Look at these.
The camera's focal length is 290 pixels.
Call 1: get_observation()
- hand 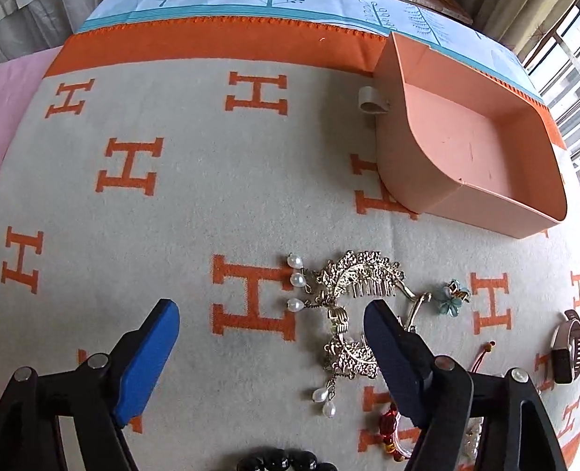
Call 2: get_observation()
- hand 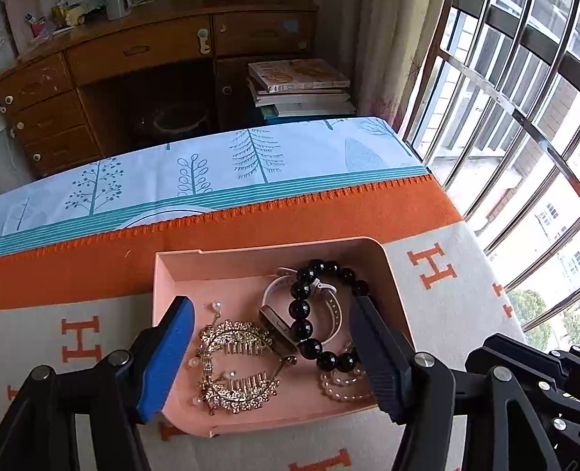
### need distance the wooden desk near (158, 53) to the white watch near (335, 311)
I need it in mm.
910

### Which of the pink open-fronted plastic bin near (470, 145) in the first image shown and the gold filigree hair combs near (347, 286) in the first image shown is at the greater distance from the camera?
pink open-fronted plastic bin

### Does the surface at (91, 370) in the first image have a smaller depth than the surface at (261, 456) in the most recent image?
yep

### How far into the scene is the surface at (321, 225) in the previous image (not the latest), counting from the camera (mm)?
172

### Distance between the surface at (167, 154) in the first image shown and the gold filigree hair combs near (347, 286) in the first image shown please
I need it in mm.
141

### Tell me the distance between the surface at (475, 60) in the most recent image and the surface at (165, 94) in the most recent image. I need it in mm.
1215

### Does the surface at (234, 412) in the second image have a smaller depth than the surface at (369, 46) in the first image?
yep

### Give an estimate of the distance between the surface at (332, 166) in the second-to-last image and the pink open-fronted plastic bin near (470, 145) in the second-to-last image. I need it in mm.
139

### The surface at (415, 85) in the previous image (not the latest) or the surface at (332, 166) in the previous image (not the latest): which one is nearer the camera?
surface at (332, 166) in the previous image (not the latest)

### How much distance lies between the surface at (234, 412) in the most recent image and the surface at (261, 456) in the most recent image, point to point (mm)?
42

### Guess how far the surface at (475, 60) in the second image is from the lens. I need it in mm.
516

